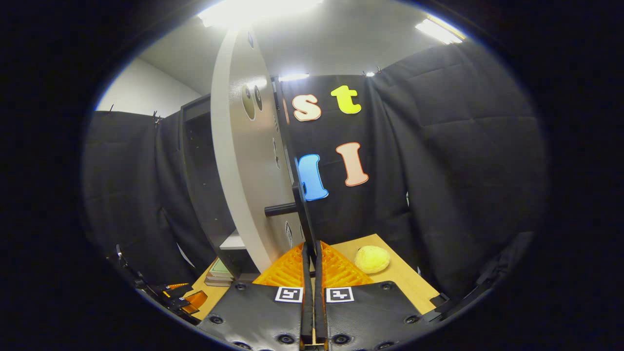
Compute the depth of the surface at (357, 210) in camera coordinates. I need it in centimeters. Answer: About 45.0 centimeters
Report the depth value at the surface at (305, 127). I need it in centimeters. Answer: About 40.7 centimeters
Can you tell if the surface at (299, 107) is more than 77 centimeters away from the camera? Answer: No
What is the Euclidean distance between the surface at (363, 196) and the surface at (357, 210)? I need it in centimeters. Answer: About 5.2 centimeters
